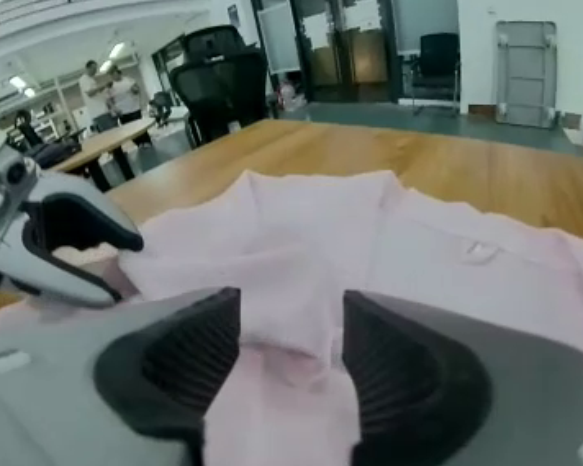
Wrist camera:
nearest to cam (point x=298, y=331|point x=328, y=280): point x=298, y=331
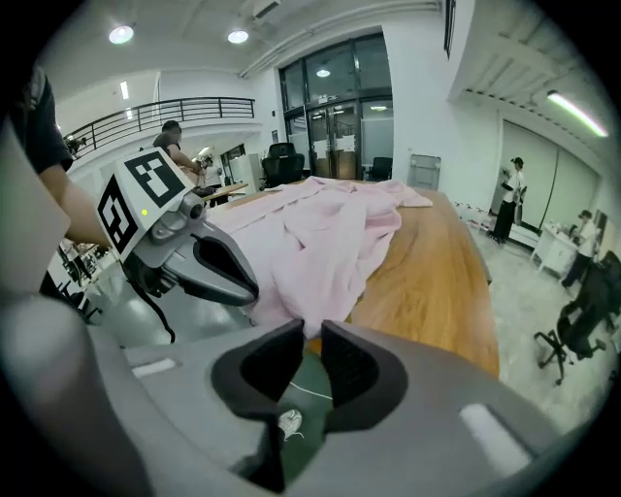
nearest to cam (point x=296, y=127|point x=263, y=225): point x=263, y=225
